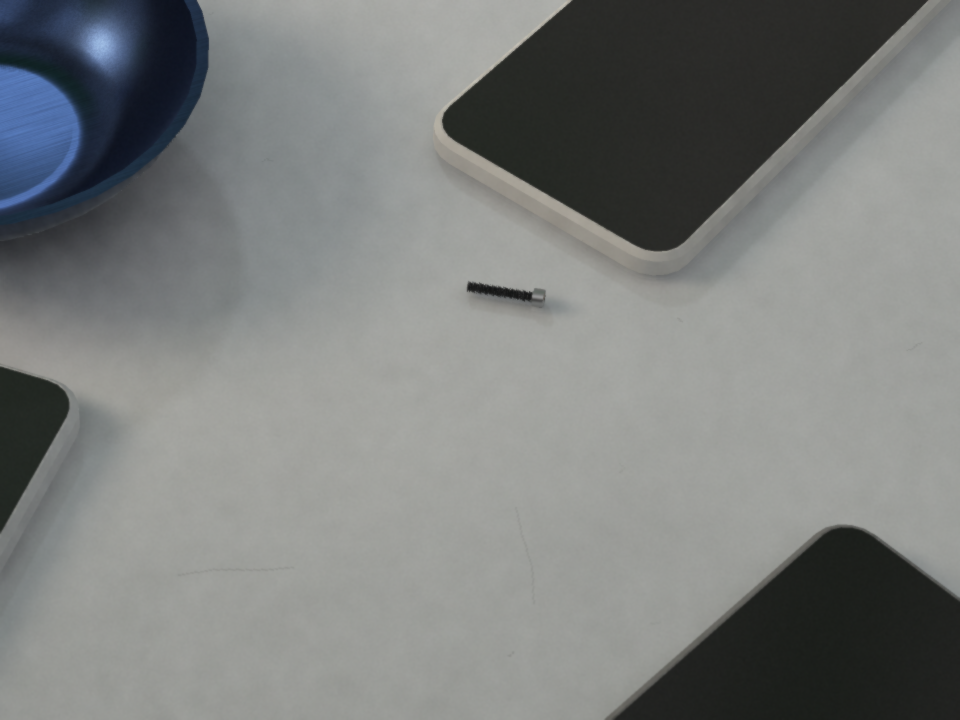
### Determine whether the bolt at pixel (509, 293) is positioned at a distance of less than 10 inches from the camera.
no

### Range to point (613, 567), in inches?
22.9 inches

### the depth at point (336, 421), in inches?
23.8 inches

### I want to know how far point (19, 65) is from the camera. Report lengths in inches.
26.4 inches

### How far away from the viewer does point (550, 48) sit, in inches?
26.8 inches

